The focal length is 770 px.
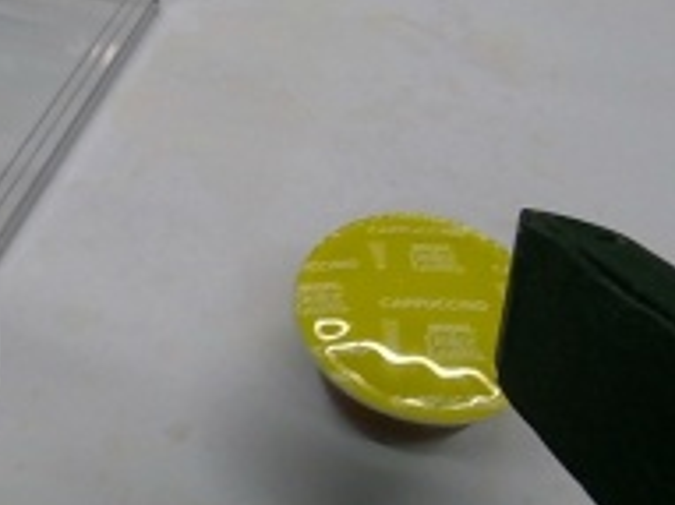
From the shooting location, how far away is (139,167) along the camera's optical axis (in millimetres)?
235

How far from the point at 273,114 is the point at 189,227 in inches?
2.28

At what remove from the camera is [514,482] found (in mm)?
188

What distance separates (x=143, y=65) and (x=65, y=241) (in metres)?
0.09

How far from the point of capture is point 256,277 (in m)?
0.21

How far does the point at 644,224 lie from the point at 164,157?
146mm

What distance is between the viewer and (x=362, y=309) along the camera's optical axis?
166mm

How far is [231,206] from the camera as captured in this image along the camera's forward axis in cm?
23.0

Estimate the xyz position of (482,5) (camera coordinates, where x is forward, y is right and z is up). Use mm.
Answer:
(314, 55, 97)

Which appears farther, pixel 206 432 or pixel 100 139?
pixel 100 139

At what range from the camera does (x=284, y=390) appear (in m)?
0.19

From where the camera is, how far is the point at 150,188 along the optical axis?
0.23m

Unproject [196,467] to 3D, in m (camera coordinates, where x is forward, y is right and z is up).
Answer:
(0.177, -0.033, -0.050)

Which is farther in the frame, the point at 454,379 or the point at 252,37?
the point at 252,37

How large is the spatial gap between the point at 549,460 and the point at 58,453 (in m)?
0.12

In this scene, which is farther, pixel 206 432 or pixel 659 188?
pixel 659 188

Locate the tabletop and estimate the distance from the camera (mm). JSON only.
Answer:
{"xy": [531, 75], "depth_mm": 289}

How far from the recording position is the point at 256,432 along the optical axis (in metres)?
0.18

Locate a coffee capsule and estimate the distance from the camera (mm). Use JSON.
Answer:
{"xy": [404, 323], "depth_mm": 165}
